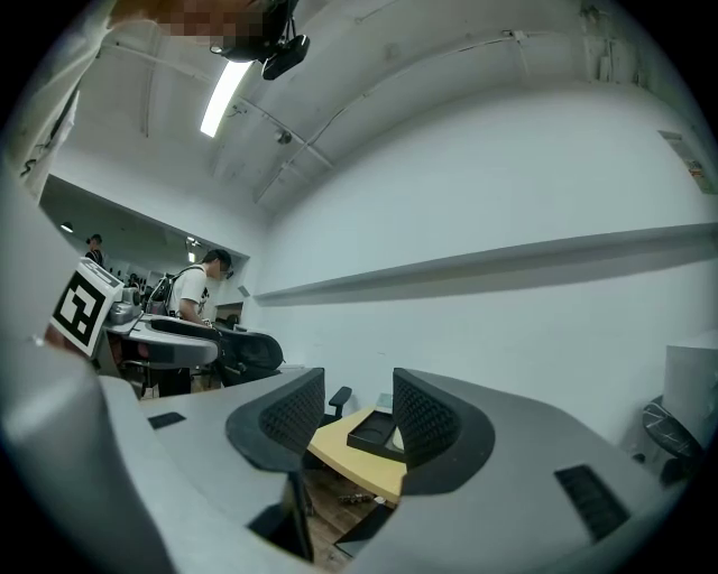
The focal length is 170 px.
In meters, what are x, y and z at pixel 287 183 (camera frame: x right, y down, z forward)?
(-1.103, -1.587, 2.289)

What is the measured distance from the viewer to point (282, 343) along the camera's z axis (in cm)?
179.8

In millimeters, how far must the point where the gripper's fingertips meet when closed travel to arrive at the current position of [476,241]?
821

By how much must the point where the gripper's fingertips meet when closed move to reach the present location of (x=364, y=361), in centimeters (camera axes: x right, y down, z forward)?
(4.2, 45.3, 95.9)

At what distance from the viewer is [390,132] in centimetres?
135.6

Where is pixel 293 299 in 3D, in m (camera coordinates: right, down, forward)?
(-0.741, 0.166, 1.844)

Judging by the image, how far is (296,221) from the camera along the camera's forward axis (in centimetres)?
207.5

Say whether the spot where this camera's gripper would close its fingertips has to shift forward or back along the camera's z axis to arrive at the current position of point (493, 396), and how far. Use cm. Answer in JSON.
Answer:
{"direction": "back", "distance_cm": 4.9}

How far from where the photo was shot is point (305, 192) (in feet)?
7.287

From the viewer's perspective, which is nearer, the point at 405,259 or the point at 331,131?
the point at 405,259

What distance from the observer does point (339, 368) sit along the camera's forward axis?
1.180 meters

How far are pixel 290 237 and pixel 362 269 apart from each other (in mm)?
1439

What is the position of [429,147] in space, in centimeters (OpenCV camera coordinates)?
(52.0, -102.2, 99.6)

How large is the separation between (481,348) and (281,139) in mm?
2411

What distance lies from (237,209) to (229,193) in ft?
1.110

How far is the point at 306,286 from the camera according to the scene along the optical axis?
4.997 ft

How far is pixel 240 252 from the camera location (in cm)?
248.5

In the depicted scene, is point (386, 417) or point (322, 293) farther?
point (322, 293)

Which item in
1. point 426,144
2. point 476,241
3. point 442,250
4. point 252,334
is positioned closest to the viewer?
point 252,334

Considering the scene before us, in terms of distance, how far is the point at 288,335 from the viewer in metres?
1.736

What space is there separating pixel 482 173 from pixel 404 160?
2.077ft

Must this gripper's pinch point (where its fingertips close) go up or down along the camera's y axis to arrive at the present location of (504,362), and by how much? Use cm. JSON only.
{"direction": "down", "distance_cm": 29.6}

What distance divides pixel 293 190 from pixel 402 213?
2.226 metres

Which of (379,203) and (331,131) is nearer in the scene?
(379,203)

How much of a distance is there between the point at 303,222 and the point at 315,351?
1455 millimetres

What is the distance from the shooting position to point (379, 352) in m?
1.011

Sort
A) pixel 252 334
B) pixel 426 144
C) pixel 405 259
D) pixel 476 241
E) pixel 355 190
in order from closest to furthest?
1. pixel 252 334
2. pixel 476 241
3. pixel 405 259
4. pixel 426 144
5. pixel 355 190
